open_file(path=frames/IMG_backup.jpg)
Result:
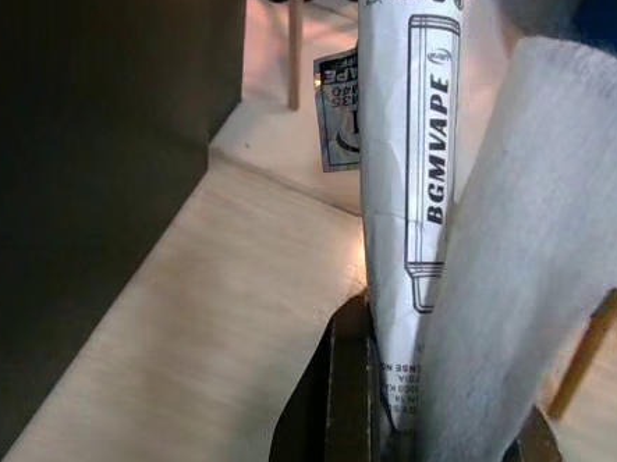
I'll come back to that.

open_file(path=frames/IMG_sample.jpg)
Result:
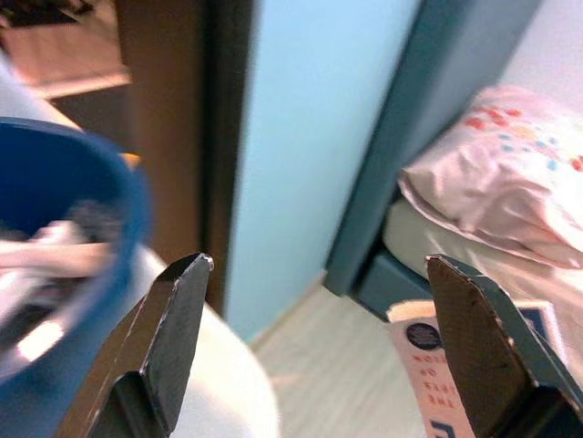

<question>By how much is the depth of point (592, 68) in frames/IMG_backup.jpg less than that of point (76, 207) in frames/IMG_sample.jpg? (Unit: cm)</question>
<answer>31.1 cm.</answer>
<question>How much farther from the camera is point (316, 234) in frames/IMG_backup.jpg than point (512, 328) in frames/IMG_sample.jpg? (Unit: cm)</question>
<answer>90.3 cm.</answer>
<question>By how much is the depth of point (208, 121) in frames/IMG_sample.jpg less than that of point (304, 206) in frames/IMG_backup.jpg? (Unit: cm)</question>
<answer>53.7 cm.</answer>
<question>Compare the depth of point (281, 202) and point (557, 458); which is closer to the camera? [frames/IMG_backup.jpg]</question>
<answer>Point (557, 458).</answer>
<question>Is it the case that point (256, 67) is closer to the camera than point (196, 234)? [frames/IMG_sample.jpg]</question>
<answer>Yes.</answer>
